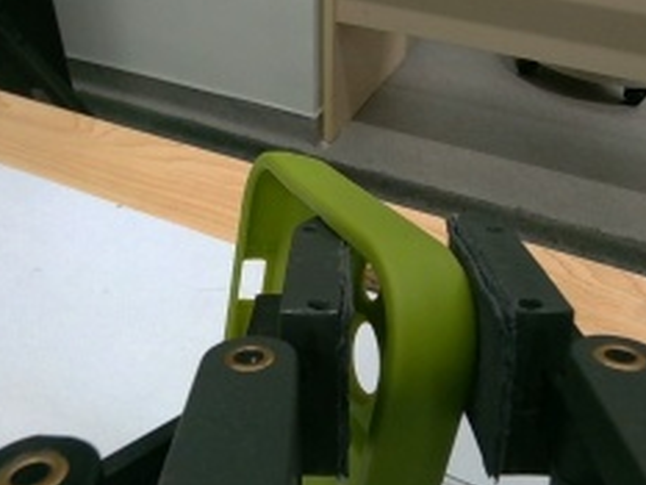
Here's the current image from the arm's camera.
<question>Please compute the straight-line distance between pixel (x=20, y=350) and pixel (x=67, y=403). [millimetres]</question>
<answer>40 mm</answer>
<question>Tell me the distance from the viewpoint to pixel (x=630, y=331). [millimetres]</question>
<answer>300 mm</answer>
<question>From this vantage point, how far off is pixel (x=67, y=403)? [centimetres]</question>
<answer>24.8 cm</answer>
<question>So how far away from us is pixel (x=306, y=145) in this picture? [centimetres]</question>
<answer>157.5 cm</answer>
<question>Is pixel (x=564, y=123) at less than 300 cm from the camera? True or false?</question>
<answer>True</answer>
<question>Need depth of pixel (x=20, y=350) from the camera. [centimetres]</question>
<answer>26.8 cm</answer>
